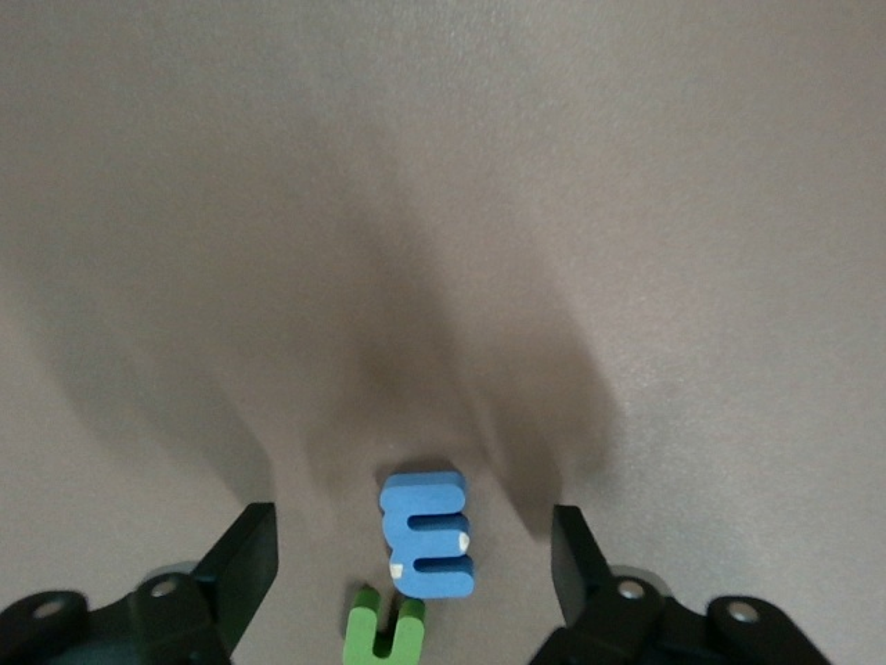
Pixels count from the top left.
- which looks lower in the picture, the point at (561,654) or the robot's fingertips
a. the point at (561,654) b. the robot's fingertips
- a
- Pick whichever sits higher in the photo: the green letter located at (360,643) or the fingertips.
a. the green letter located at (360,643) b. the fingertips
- b
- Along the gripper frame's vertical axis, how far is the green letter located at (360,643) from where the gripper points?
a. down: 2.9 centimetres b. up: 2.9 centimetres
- a
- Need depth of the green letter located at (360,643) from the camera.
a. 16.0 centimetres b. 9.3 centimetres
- a
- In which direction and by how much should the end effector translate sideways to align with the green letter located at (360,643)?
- left: 1.6 centimetres
